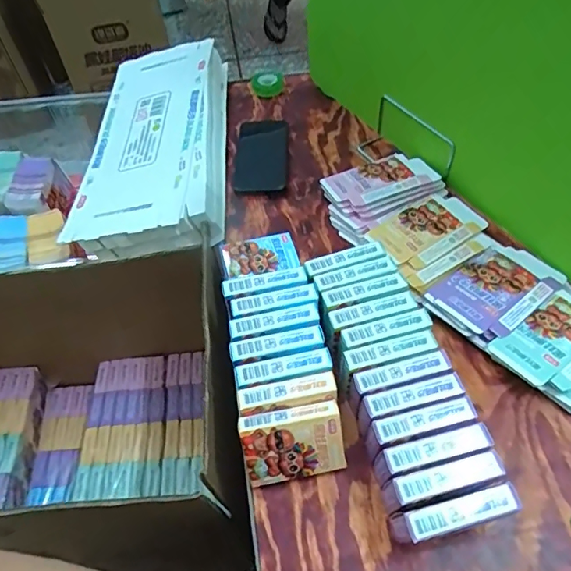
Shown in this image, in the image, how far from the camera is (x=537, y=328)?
0.530 m

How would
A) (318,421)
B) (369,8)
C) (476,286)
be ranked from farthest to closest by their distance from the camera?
(369,8) → (476,286) → (318,421)

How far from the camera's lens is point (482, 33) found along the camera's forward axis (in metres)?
0.868

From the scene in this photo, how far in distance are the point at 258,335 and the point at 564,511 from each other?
32.4 cm

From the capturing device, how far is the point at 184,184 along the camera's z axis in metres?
0.659

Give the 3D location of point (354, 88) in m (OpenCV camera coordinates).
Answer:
(0.131, -0.374, 0.916)

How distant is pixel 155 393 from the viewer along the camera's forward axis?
0.881 meters

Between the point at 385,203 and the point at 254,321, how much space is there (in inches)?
10.55

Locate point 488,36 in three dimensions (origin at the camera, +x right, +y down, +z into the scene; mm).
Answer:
(363, -445, 861)

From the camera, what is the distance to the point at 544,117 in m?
0.923

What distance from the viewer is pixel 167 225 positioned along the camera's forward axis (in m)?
0.623

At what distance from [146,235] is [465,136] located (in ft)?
2.233

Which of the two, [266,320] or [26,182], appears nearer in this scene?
[266,320]

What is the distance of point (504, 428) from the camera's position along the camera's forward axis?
1.601 feet

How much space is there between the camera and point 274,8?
6.188 feet

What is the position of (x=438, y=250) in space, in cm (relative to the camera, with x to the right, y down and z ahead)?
(19.3, -4.4, 60.8)

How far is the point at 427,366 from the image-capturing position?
0.457 m

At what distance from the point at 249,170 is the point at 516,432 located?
49.5 cm

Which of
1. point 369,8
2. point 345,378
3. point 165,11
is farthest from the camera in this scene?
point 165,11

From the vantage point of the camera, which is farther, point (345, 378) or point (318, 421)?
point (345, 378)

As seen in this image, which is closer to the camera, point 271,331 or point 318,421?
point 318,421

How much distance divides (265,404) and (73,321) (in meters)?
0.590

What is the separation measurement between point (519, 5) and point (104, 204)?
30.30 inches
